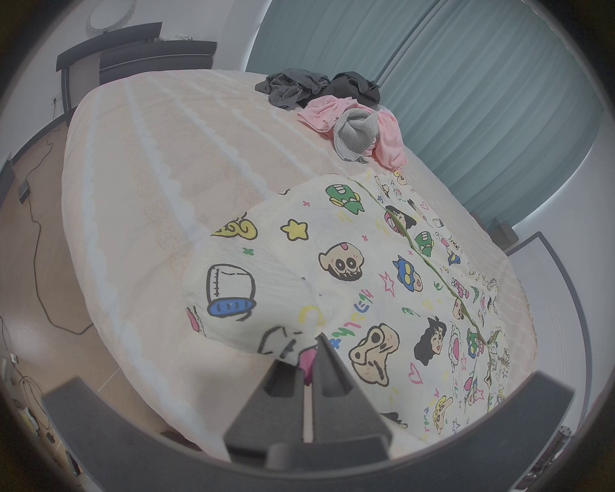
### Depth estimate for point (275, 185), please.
Depth: 16.7 cm.

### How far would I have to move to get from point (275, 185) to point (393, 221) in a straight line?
I'd say 16.5 cm.

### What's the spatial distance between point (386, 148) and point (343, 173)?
Roughly 18.6 cm in a straight line.

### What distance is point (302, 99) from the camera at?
Its depth is about 37.3 cm.

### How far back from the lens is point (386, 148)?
Depth: 32.8 cm.

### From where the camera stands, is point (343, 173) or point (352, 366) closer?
The nearer one is point (352, 366).

